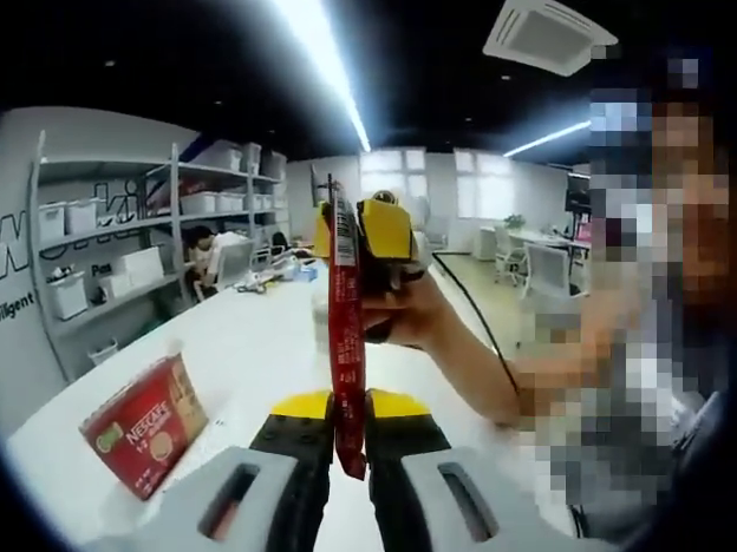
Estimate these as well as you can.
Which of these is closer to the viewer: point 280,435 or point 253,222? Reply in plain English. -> Should be point 280,435.
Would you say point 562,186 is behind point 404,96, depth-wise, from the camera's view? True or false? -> True
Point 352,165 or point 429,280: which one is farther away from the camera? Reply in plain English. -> Point 352,165 sits farther back.
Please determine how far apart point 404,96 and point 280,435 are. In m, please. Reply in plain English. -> 3.37 m
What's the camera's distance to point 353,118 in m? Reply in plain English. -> Depth: 3.10 m.
